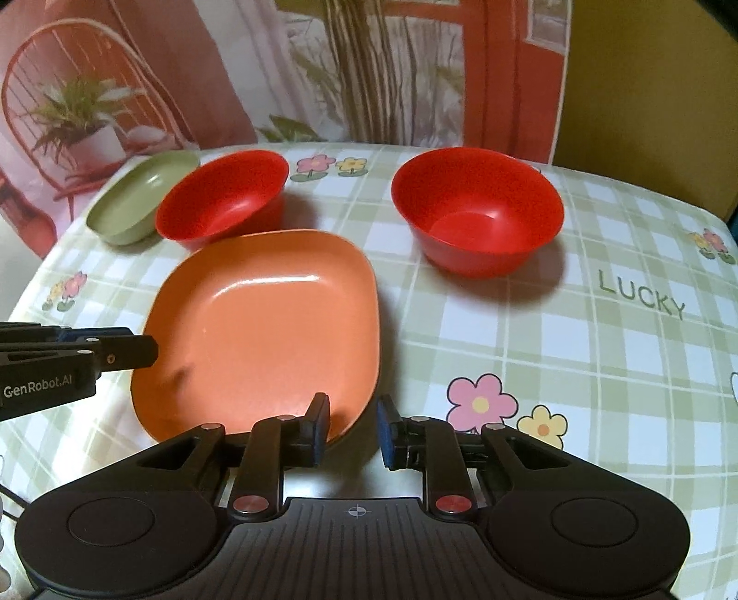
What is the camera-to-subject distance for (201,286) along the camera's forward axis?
0.215 metres

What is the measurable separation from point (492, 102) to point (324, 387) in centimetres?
33.4

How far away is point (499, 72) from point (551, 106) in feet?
0.217

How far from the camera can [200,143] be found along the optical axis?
45.5 cm

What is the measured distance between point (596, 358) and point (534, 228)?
0.327ft

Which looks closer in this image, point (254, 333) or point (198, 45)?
point (254, 333)

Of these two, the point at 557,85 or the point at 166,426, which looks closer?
the point at 166,426

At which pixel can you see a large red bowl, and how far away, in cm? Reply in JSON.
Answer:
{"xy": [222, 201], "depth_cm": 29.4}

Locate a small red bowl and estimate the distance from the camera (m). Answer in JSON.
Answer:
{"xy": [478, 210], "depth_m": 0.253}

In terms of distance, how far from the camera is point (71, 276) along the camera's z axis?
0.310 m

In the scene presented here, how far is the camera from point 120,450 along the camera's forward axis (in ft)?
0.635

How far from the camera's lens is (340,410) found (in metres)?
0.172

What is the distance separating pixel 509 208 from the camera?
23.8 cm

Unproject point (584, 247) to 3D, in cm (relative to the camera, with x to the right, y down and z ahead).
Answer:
(18.8, -6.1, 23.0)

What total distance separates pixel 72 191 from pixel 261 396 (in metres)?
0.770

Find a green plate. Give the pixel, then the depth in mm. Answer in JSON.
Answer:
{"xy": [141, 203], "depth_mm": 348}

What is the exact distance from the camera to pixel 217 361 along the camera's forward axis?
0.196 metres

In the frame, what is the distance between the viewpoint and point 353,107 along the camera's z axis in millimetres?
361

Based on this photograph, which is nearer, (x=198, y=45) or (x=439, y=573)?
(x=439, y=573)

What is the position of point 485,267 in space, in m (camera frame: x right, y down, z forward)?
(0.080, -0.033, 0.196)
